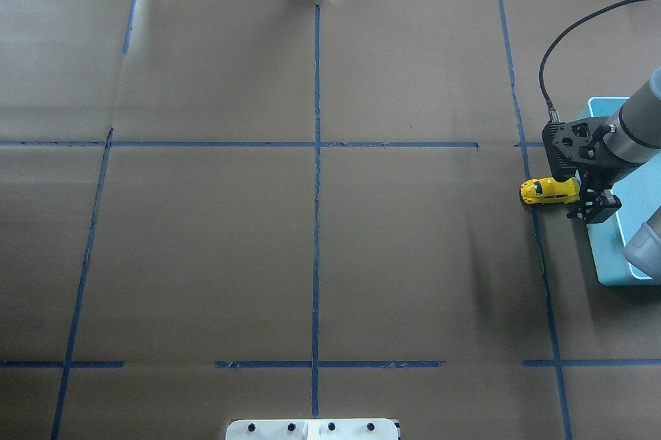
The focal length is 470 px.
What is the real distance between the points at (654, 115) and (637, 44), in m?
0.583
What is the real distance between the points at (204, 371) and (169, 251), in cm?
21.3
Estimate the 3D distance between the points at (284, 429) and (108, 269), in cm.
40.0
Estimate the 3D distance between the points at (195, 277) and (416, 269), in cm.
38.3
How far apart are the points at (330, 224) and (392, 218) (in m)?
0.113
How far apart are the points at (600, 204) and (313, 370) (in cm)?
50.3
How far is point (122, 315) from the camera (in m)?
0.782
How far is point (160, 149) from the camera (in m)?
0.891
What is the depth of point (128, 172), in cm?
87.2
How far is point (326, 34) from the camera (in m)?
0.989
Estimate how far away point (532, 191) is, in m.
0.841
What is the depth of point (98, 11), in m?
1.011
